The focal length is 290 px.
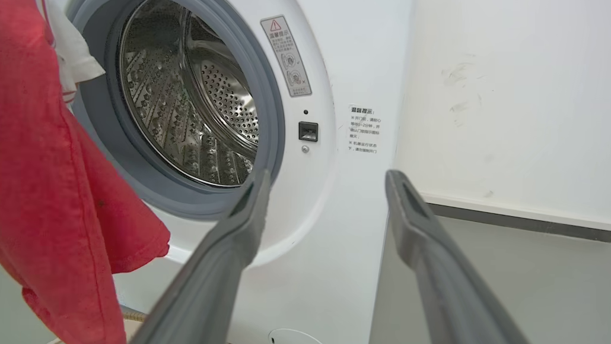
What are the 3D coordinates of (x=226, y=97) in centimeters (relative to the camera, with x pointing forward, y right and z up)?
(79.4, -21.2, 20.2)

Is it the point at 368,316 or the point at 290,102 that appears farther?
the point at 368,316

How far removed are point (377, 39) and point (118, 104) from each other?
455 millimetres

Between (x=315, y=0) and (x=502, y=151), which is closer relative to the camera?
(x=315, y=0)

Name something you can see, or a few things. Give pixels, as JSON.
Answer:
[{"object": "garment", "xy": [22, 160]}]

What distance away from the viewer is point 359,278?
38.8cm

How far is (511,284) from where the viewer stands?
71.6 cm

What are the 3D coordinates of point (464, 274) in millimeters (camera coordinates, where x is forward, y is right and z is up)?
(68, 38, -24)

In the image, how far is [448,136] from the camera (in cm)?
84.4

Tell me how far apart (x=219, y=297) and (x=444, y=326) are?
2.02 inches

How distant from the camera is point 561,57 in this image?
658 millimetres

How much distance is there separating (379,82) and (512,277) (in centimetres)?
76.0

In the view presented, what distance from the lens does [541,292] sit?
2.265 ft

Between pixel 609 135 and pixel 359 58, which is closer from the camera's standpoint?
pixel 359 58

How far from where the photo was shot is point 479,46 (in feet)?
2.34

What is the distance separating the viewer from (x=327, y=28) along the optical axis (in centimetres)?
25.8

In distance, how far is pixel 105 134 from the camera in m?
0.47

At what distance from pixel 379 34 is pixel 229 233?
22.8 cm
